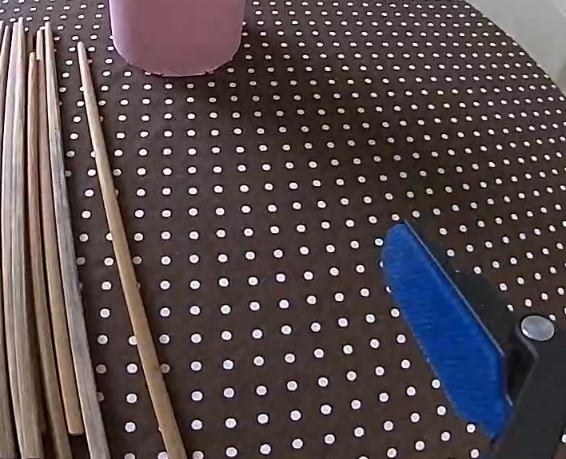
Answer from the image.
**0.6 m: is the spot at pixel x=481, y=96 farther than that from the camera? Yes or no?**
no

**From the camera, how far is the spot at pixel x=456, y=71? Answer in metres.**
around 0.309 m

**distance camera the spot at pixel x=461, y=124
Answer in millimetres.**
around 281 mm

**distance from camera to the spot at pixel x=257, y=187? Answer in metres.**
around 0.234 m

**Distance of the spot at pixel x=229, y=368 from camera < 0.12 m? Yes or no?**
no

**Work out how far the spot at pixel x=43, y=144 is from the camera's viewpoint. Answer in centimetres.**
around 21.6 cm

